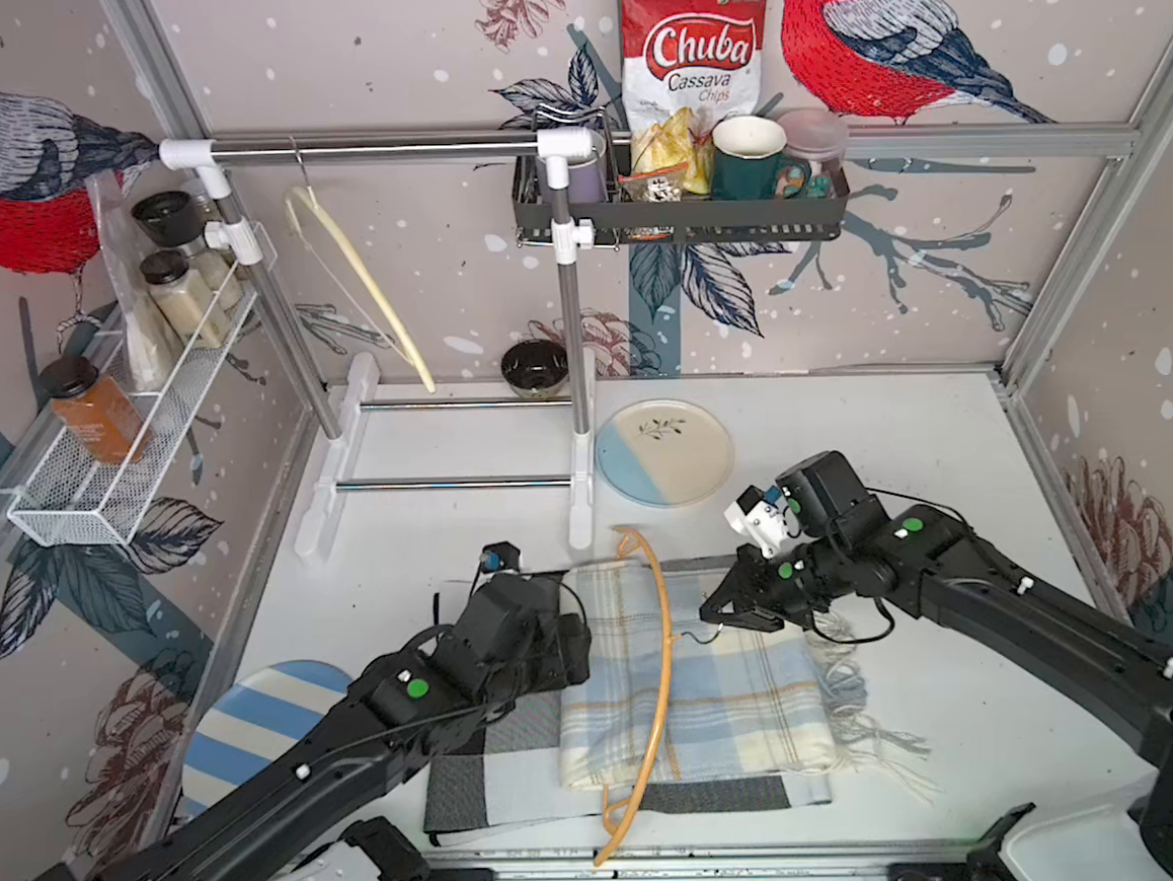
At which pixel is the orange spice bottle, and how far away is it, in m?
(100, 412), 0.680 m
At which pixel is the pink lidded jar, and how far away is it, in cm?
(817, 137), 85.8 cm
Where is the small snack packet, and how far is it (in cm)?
(653, 185), 85.9 cm
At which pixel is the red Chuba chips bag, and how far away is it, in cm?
(692, 48), 79.8 cm
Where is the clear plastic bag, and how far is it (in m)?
(155, 362), 0.724 m
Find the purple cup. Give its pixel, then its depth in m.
(589, 180), 0.833 m
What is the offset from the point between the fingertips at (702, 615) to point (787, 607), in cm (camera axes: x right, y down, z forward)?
7.2, -2.7, -8.0
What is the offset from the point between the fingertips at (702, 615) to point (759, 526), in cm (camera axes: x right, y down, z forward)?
5.8, -9.5, -0.9
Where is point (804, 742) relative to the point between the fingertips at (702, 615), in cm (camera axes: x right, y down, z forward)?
11.4, 14.4, 2.4
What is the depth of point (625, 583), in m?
0.926
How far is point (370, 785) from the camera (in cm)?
51.0
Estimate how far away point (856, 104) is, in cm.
95.6
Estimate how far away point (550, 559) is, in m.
1.018
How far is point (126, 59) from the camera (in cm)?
84.2
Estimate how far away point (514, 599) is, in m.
0.605
